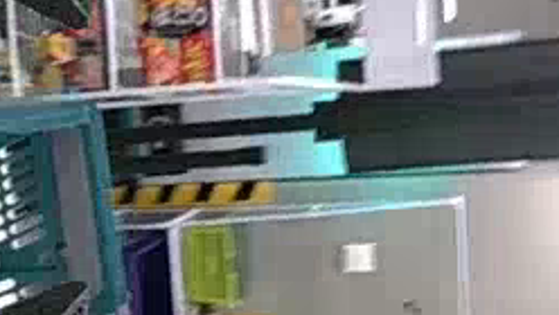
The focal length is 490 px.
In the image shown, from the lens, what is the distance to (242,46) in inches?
55.37

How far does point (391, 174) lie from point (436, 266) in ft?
1.447

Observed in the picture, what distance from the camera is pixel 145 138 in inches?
57.11

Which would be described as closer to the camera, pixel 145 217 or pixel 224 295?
pixel 224 295

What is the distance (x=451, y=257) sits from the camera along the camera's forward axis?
6.790 feet

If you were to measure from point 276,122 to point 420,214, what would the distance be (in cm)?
99.5

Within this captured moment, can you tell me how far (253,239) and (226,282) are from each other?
0.353m

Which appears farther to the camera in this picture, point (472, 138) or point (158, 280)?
point (158, 280)

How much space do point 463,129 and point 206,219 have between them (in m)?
1.114

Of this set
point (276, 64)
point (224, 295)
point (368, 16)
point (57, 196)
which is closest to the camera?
point (57, 196)

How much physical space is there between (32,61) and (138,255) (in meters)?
0.776

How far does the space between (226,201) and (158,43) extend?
0.997m

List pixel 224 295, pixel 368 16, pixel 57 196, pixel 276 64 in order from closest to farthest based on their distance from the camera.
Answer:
pixel 57 196
pixel 368 16
pixel 224 295
pixel 276 64

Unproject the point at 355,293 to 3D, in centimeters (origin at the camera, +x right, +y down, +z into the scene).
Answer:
(33.4, 60.4, 216.0)

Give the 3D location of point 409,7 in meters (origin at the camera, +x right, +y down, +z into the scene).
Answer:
(0.353, -0.408, 1.319)

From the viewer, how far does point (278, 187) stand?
86.35 inches

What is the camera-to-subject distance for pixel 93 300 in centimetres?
40.6

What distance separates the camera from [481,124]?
1314 mm

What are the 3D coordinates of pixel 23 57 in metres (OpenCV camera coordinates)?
(-0.698, -0.274, 1.333)

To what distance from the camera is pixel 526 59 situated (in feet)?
4.352

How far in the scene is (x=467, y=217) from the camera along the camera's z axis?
2.026 metres

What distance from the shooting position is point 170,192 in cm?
230.6
